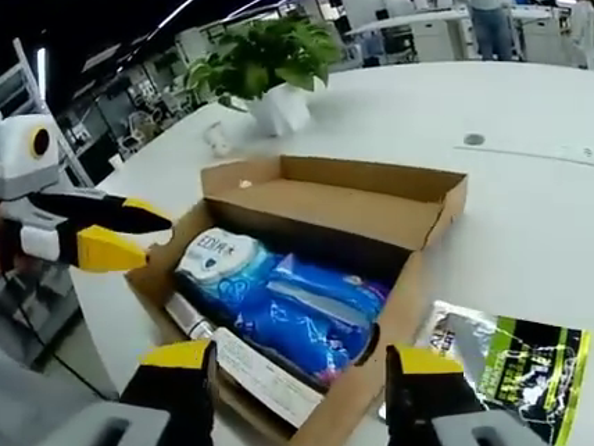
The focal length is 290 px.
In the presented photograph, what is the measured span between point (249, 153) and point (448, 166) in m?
0.475

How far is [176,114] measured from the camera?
187.91 inches

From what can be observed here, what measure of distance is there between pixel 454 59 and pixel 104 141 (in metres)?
3.489

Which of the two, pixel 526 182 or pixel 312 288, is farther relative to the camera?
pixel 526 182

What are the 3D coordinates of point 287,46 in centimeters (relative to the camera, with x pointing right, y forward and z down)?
(-2.1, 56.6, -39.1)

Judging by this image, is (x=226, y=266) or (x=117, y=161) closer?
(x=226, y=266)

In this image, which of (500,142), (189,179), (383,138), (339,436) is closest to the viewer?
(339,436)

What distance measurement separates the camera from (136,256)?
15.9cm

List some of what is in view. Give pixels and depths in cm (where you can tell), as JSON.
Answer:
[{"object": "soft blue-and-white package", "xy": [286, 300], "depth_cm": 24.1}, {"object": "open brown shoe box", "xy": [328, 182], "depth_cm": 41.8}, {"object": "table", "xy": [564, 209]}, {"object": "green-and-black foil packet", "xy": [508, 370], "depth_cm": 16.5}, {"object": "potted plant", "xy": [265, 57], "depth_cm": 56.2}]

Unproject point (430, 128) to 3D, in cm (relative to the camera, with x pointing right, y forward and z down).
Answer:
(25.2, 48.9, -17.5)

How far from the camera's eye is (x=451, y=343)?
20.7cm

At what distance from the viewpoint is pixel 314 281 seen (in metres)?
0.246

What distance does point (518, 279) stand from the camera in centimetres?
21.8

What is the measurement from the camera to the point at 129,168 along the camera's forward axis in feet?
3.865

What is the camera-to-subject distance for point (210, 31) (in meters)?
5.356

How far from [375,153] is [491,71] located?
21.62 inches

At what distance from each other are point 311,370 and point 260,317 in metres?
0.068

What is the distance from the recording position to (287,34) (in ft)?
1.807
